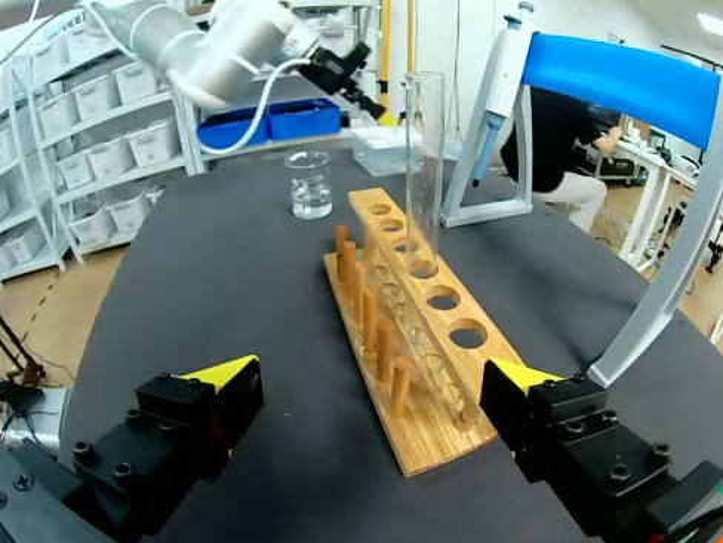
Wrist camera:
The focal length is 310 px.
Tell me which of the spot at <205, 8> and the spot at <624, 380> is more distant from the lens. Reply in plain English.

In this photo, of the spot at <205, 8> and the spot at <624, 380>, the more distant one is the spot at <205, 8>.

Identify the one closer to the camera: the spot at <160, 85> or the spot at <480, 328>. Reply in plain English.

Of the spot at <160, 85> and the spot at <480, 328>, the one in front from the camera's view is the spot at <480, 328>.

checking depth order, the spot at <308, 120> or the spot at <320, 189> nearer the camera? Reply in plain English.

For the spot at <308, 120> versus the spot at <320, 189>, closer to the camera is the spot at <320, 189>.

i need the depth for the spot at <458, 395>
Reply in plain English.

The spot at <458, 395> has a depth from the camera of 20.6 centimetres.

